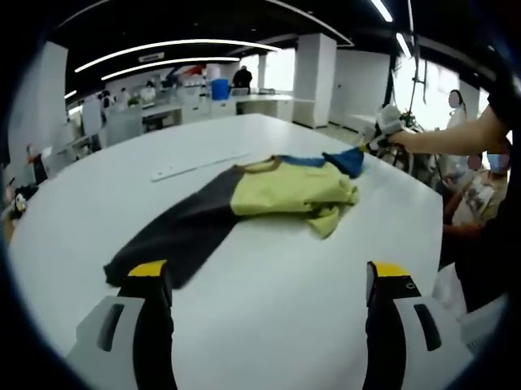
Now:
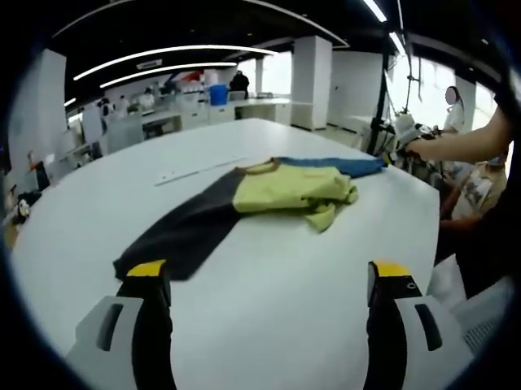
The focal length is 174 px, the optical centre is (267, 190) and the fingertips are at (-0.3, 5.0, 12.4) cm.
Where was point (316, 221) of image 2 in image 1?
[319, 226]
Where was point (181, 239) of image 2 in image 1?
[177, 241]
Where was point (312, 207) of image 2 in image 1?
[315, 211]
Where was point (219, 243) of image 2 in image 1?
[217, 246]
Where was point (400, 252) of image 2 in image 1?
[402, 256]
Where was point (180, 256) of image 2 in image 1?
[176, 259]
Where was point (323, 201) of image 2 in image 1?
[327, 204]
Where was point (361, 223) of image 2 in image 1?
[364, 227]
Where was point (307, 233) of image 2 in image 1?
[309, 238]
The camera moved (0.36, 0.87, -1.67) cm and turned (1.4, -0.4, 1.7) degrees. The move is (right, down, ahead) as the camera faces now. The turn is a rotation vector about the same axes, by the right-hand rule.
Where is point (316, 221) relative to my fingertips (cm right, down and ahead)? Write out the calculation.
Same point in image 1: (319, 226)
Lens distortion: small
Without the rotation = (319, 226) rotated by (-1.4, 0.4, -1.7) degrees = (322, 229)
Shift in y = 229 - 221 = 8 px, too small to triangulate
Estimated depth: about 28.4 cm
Right of the camera: about 8.4 cm
Down from the camera: about 5.3 cm
Offset = (right, down, depth) - fingertips = (8.4, 5.3, 28.4) - (-0.3, 5.0, 12.4) = (8.7, 0.3, 16.0) cm
Between the fingers? no
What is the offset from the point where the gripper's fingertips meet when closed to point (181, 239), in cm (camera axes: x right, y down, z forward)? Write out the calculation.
Same point in image 1: (177, 241)
Lens distortion: too large to triangulate
Estimated depth: about 24.0 cm
Right of the camera: about -13.3 cm
Down from the camera: about 7.6 cm
Offset = (right, down, depth) - fingertips = (-13.3, 7.6, 24.0) - (-0.3, 5.0, 12.4) = (-13.0, 2.6, 11.6) cm
Between the fingers? no
